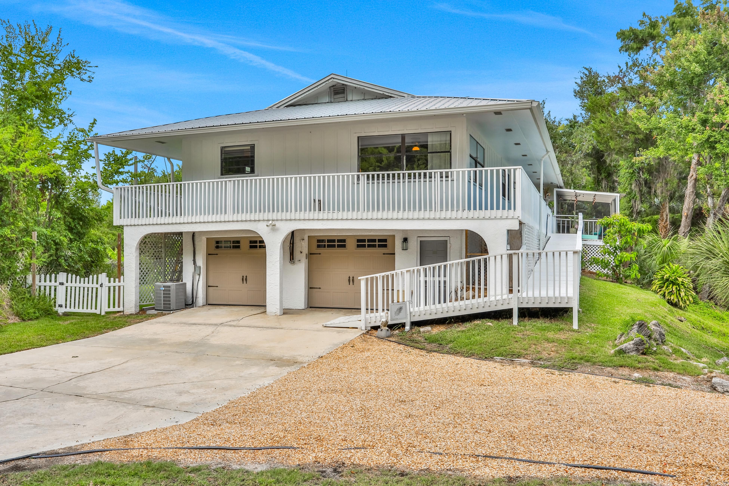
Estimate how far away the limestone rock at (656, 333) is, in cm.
875.0
